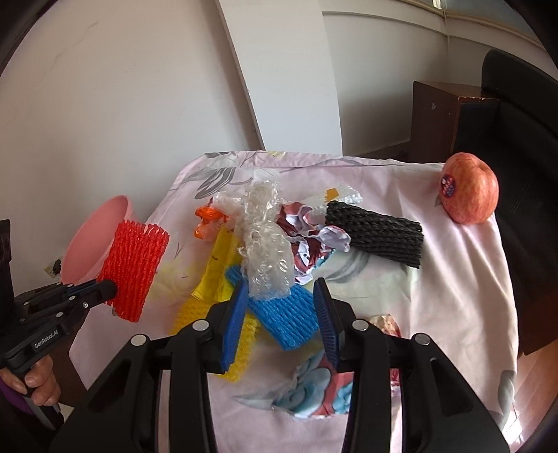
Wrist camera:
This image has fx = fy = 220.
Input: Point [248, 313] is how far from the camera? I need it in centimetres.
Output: The depth is 16.2 centimetres.
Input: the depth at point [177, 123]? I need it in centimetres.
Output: Close to 57.9 centimetres.
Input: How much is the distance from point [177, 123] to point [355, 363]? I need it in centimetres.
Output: Best guess: 74.1 centimetres.
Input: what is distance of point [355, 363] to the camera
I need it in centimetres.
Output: Its depth is about 6.4 centimetres.
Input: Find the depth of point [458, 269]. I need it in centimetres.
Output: Depth: 15.5 centimetres.
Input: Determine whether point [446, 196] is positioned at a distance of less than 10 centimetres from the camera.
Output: No.
